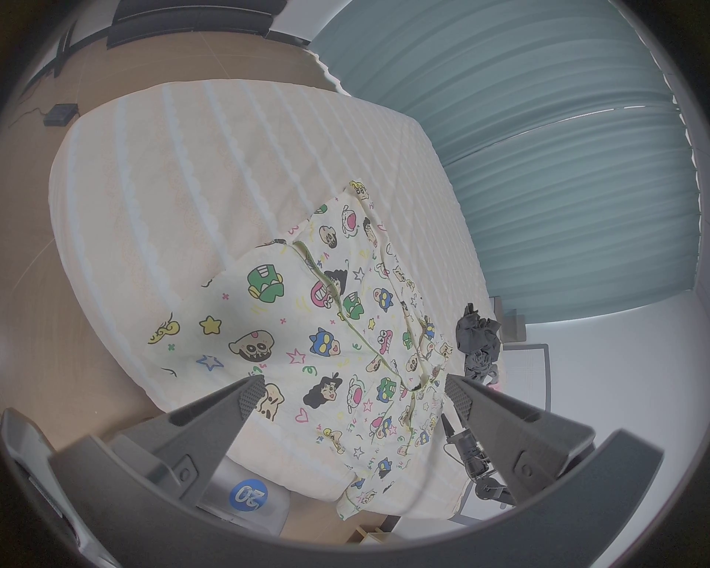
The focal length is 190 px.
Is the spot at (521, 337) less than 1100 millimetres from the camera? No
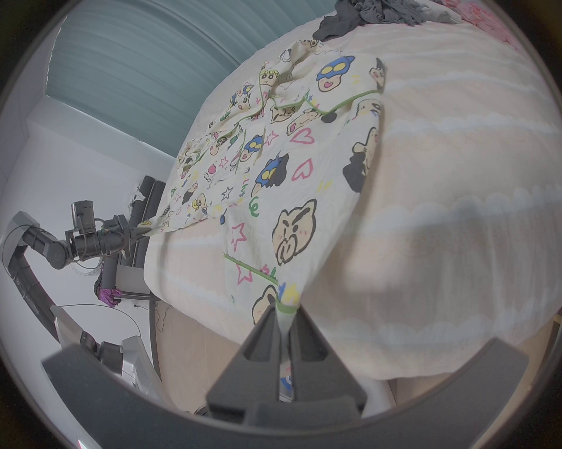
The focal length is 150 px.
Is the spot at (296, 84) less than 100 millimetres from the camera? No
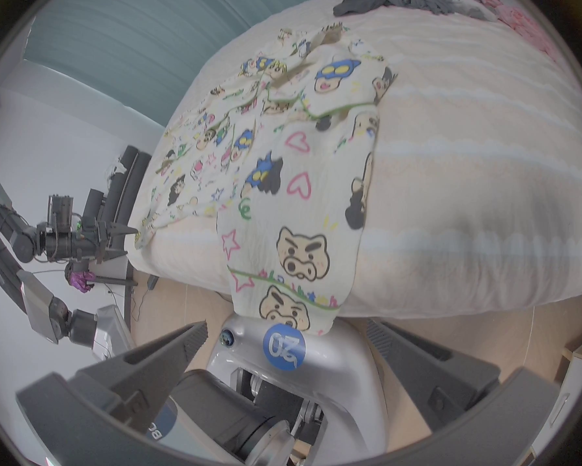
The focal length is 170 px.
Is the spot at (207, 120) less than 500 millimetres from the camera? Yes
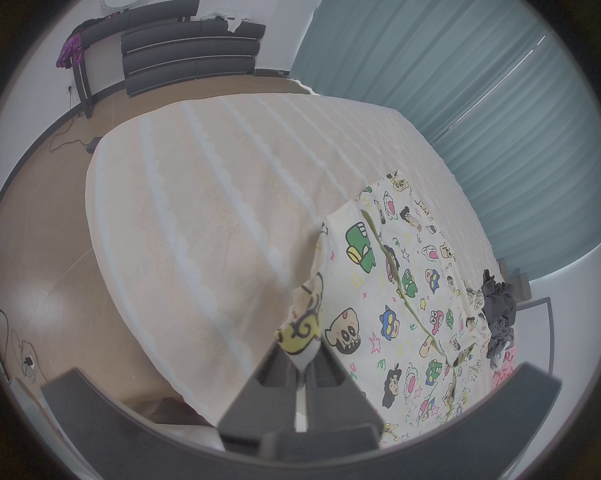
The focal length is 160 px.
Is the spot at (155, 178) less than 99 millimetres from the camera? No
